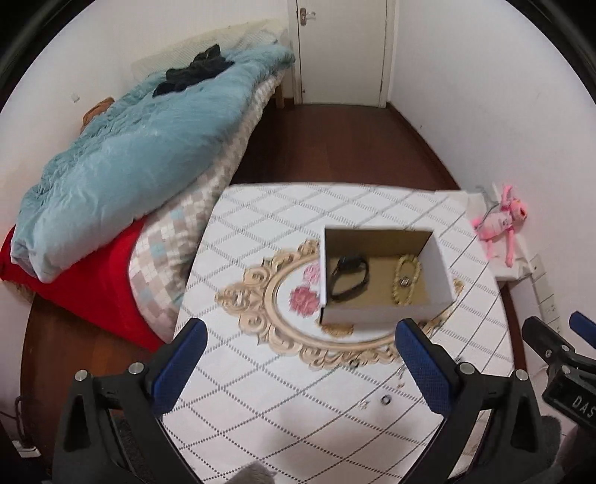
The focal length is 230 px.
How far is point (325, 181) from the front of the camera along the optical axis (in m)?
1.164

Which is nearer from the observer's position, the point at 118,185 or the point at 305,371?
the point at 305,371

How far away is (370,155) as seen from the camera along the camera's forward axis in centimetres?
131.5

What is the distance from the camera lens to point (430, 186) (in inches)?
45.35

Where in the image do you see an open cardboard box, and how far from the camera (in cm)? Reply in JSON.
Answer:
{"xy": [384, 317], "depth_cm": 27.5}

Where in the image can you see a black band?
[348, 279]

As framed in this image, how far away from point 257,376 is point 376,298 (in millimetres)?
201

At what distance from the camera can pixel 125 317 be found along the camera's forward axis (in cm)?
35.7

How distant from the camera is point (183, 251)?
0.404 metres

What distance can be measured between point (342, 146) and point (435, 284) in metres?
1.319

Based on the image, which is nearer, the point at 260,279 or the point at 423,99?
the point at 260,279

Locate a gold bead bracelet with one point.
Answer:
(404, 279)

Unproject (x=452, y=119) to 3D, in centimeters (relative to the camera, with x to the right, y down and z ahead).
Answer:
(87.3, -76.2, 92.4)

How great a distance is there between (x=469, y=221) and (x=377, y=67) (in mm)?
2007

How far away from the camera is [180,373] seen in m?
0.075

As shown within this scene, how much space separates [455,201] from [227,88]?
804 mm

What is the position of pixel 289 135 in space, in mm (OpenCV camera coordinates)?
(-72, -844, 1489)

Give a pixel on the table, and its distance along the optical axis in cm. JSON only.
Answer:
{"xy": [279, 410], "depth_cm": 23.8}

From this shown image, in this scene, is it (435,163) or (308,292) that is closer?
(308,292)

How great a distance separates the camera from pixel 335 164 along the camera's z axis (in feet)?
4.122

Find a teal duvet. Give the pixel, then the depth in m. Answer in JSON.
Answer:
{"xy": [130, 149], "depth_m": 0.335}

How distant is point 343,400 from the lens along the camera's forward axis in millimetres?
243
